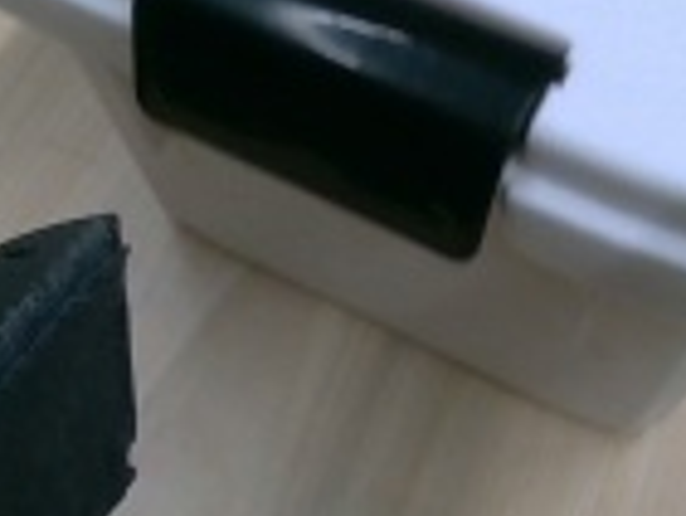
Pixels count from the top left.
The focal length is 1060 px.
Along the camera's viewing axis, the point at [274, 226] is 0.26 m out.
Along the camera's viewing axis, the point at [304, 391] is 0.29 m out.
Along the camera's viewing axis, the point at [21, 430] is 0.08 m out.
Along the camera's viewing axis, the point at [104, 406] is 0.09 m out.
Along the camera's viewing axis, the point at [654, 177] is 0.15 m out.
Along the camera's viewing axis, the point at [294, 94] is 0.16 m out.
